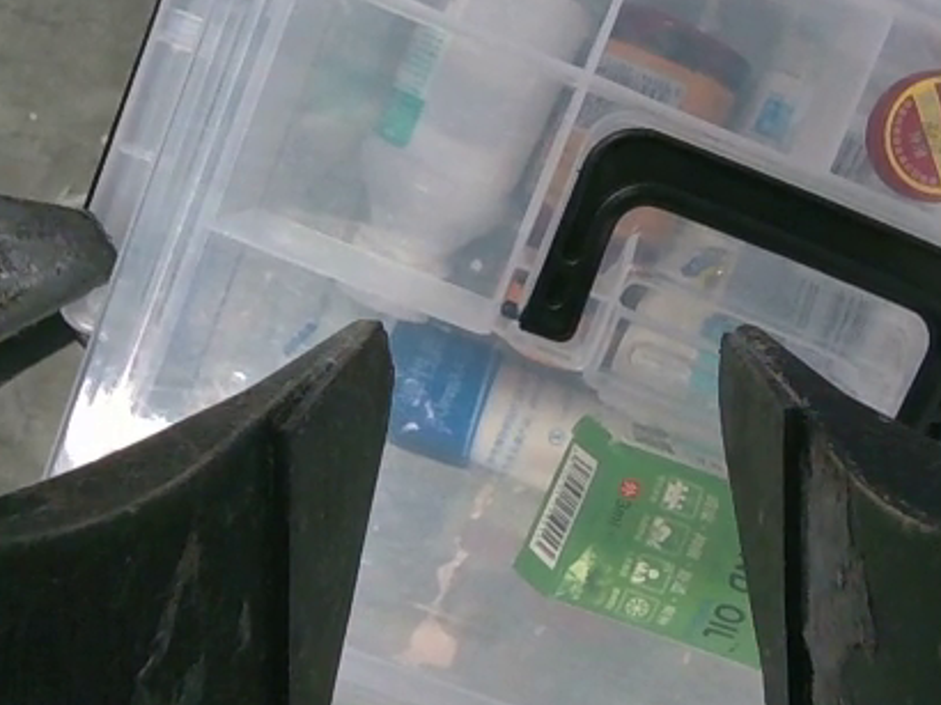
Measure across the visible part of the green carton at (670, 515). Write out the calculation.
True size ≈ 3.5 cm
Endpoints: (632, 623), (693, 452)
Size in pixels = sqrt((693 - 632)^2 + (623 - 452)^2) = 182 px
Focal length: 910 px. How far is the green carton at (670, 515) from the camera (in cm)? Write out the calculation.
Distance = focal length * true size / size in pixels = 910 * 3.5 / 182 = 17.5 cm
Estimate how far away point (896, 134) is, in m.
0.157
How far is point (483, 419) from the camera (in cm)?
16.2
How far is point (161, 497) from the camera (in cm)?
7.8
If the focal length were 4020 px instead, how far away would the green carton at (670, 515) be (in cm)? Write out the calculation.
Distance = focal length * true size / size in pixels = 4020 * 3.5 / 182 = 77.3 cm
